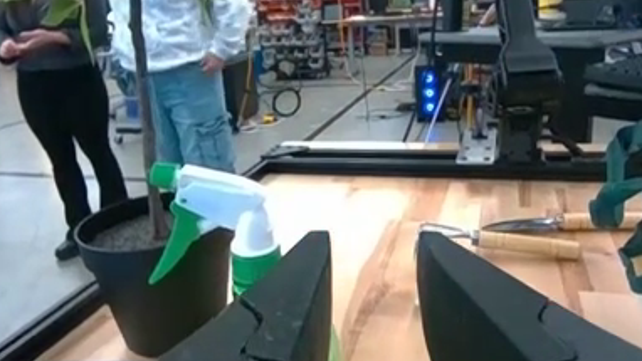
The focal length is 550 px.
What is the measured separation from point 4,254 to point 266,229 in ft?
8.161

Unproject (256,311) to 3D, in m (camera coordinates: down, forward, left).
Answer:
(0.017, 0.073, 0.009)

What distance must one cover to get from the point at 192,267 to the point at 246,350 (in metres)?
0.360

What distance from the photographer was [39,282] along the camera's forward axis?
2.174 m

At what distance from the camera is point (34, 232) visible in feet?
8.437

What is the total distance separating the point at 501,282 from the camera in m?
0.081

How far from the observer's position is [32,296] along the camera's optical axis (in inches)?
82.49

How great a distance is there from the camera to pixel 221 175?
0.349 m

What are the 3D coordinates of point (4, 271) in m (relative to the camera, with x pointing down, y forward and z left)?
(0.377, 2.283, 1.321)

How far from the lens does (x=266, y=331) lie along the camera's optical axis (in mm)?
67

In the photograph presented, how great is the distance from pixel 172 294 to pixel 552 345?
1.228 ft

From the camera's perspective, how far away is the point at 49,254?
93.43 inches

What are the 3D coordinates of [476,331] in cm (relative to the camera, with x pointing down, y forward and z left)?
(2.1, 7.5, -2.1)

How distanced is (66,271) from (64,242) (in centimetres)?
23.3

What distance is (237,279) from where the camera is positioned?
1.142 feet

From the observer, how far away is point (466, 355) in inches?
3.13
